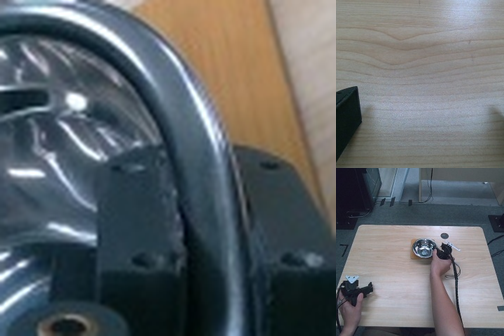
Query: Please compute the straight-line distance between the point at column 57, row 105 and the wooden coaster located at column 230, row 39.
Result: Approximately 4.0 centimeters.
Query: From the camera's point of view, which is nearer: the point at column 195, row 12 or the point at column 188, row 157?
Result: The point at column 188, row 157 is closer.
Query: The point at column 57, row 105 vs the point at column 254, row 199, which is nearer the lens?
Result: The point at column 254, row 199 is nearer the lens.
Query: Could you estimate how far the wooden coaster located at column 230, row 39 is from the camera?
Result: Depth: 16.1 centimeters.
